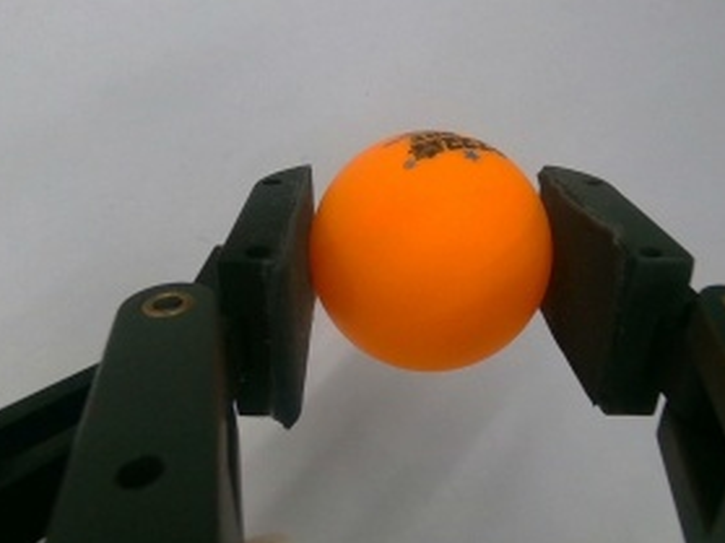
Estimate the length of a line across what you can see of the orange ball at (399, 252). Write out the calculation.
True size ≈ 4.1 cm
Edge pixels: (310, 252), (549, 252)
Apparent size = 549 - 310 = 239 px
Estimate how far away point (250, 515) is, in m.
0.137
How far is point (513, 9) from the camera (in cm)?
22.2
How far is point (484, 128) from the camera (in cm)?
19.6
